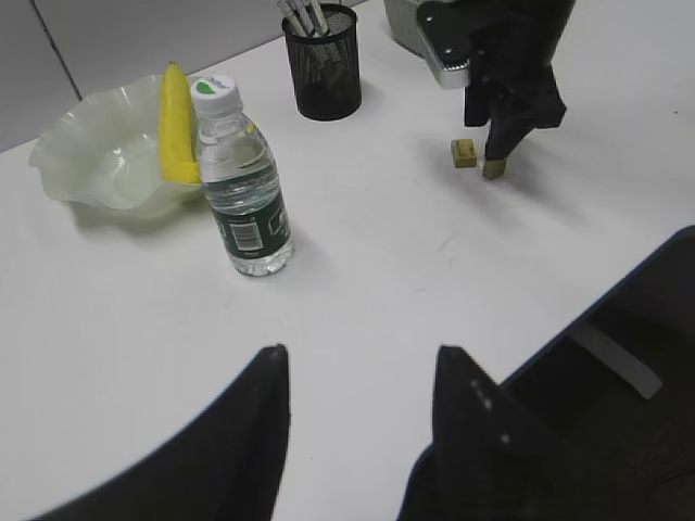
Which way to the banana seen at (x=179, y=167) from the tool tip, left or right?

left

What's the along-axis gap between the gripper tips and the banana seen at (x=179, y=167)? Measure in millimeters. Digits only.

404

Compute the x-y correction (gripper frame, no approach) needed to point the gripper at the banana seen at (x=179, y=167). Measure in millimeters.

left by 166 / down by 43

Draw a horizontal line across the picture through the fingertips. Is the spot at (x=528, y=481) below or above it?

below

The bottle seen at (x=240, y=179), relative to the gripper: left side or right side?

left

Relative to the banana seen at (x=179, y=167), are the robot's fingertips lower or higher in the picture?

lower

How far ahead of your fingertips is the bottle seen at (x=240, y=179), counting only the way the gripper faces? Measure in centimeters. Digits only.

27.9

